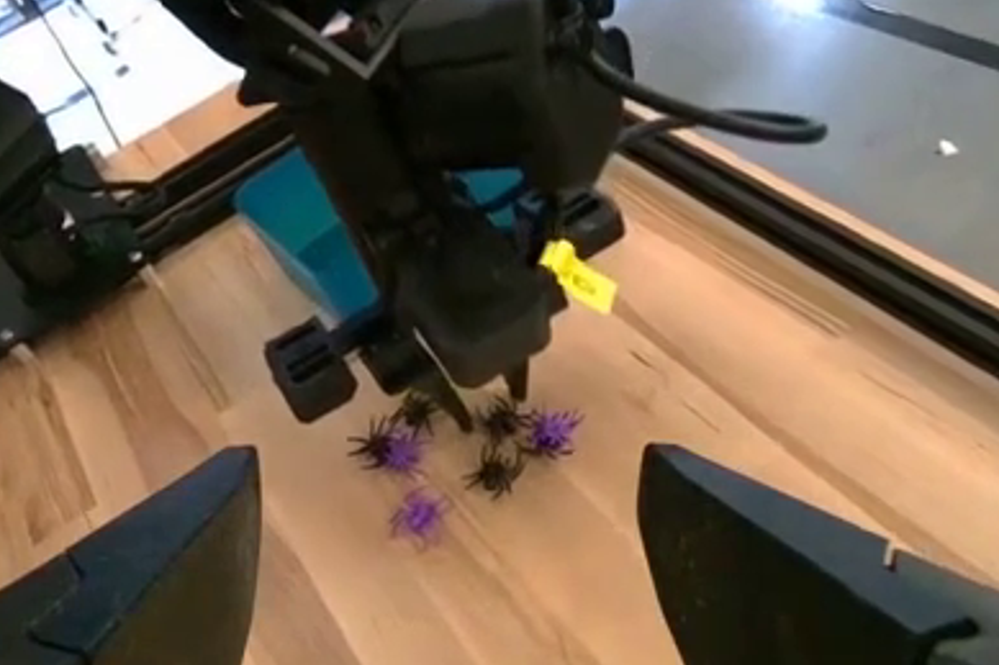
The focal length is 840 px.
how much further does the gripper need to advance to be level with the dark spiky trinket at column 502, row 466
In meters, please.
Around 0.287 m
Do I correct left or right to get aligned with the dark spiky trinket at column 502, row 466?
Right
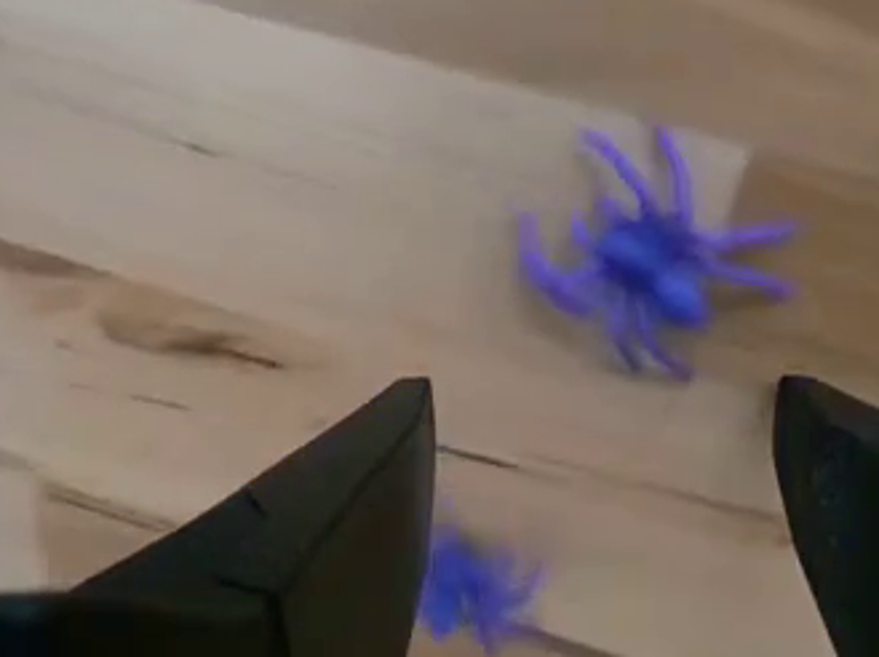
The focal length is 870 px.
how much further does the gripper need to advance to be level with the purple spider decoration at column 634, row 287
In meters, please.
Around 0.007 m
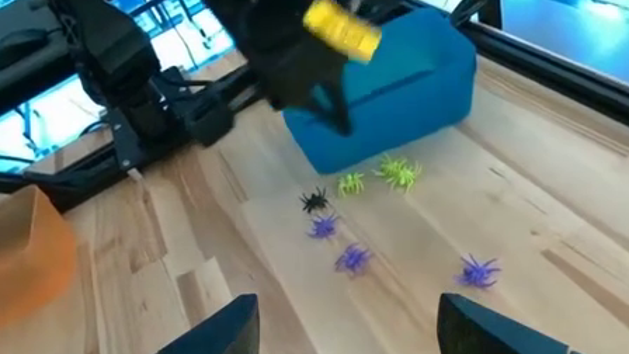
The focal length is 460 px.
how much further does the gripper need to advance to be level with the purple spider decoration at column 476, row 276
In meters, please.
Around 0.211 m
